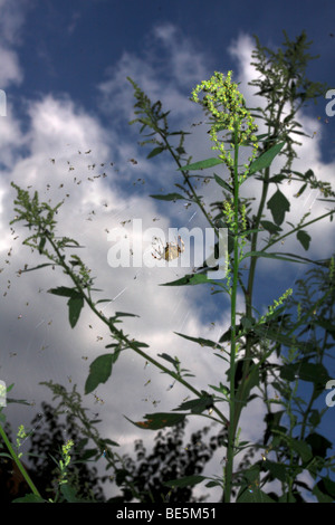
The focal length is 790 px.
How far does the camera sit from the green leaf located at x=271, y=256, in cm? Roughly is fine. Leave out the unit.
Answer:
70
